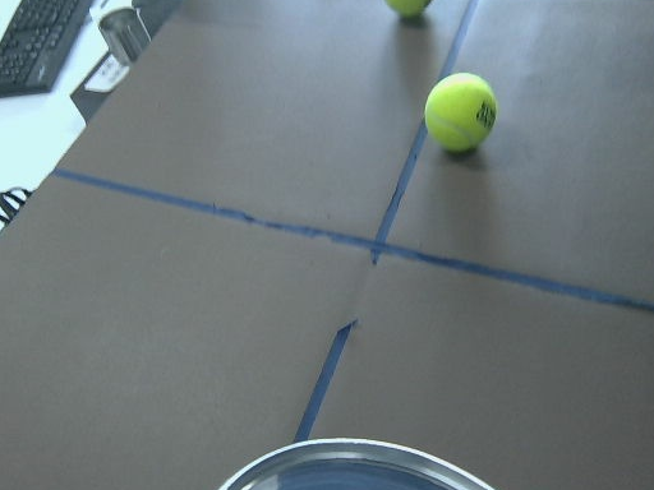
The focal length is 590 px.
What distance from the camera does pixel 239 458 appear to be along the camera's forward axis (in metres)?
0.452

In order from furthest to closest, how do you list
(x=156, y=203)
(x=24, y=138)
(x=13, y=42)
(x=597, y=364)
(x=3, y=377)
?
(x=13, y=42) > (x=24, y=138) > (x=156, y=203) > (x=3, y=377) > (x=597, y=364)

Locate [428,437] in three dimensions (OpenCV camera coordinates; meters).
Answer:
(0.075, 0.142, 0.436)

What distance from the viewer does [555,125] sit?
0.593m

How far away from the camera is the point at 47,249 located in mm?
614

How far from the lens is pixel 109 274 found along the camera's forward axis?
0.581m

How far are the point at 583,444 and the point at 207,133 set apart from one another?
0.491 m

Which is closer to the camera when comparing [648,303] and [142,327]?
[648,303]

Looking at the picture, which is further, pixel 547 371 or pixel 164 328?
pixel 164 328

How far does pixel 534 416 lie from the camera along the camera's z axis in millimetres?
431

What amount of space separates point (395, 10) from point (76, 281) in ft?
1.577

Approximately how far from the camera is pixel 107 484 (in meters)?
0.458

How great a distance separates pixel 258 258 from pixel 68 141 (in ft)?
1.530

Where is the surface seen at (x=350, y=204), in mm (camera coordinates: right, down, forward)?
(23, -39, 579)

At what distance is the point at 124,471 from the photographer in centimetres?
46.2

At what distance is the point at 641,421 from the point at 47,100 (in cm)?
91.0

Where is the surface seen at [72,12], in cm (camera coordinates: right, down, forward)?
(-44.5, -40.7, 104.2)

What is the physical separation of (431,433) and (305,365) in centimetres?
11.4

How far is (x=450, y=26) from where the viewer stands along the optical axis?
0.712 m

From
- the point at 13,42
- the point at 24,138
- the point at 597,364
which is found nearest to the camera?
the point at 597,364

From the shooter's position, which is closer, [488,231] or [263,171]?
[488,231]

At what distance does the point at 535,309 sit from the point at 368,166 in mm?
221

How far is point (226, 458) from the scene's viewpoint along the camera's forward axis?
17.84 inches
